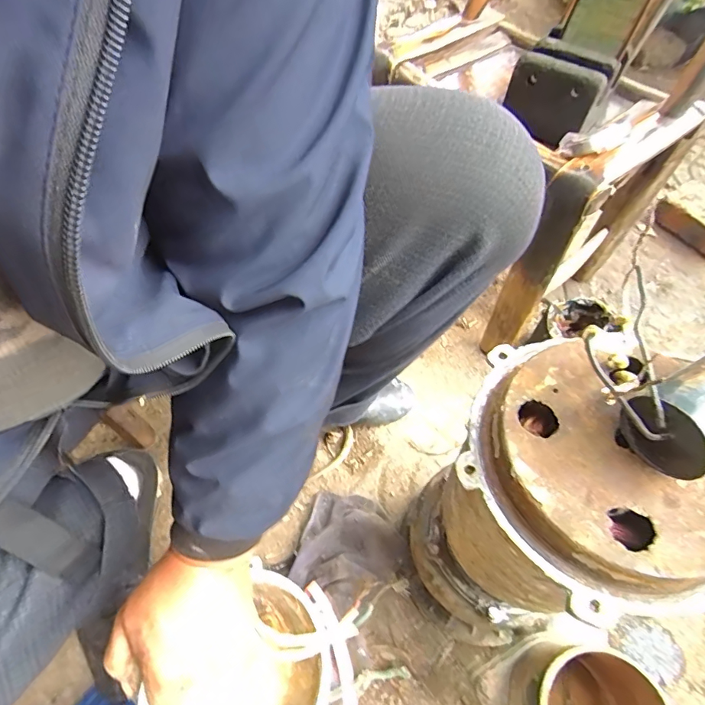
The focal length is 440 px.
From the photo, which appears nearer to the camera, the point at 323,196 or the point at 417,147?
the point at 323,196

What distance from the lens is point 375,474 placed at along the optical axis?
0.62 m

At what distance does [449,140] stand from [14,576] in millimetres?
478

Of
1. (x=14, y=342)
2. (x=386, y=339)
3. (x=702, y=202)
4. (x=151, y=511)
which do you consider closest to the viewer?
(x=14, y=342)

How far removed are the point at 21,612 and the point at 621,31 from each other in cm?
84.2

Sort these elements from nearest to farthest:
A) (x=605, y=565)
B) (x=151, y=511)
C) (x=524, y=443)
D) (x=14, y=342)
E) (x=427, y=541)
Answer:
1. (x=14, y=342)
2. (x=605, y=565)
3. (x=524, y=443)
4. (x=427, y=541)
5. (x=151, y=511)

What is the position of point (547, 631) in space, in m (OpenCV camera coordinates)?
(0.184, 0.263, 0.417)

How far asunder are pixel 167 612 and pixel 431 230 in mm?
336

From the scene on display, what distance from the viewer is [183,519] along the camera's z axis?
1.021 ft

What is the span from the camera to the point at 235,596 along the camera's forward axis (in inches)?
14.57

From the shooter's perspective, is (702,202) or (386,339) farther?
(702,202)

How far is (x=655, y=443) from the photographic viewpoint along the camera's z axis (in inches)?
8.94

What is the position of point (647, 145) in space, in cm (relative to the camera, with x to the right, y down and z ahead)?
(37.3, -26.1, 55.8)

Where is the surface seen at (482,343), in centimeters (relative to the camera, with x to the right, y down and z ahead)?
(21.4, -1.5, 72.9)

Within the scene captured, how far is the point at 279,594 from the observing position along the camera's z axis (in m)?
0.45

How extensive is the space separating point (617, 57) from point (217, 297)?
57.9 cm

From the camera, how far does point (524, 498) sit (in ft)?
0.76

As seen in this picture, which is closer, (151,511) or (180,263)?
(180,263)

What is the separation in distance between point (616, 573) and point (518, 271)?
0.46 meters

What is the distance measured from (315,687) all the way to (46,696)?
0.30 m

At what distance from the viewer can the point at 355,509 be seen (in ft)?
1.85

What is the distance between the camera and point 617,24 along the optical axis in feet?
1.70

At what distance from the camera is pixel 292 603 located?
44.3 cm
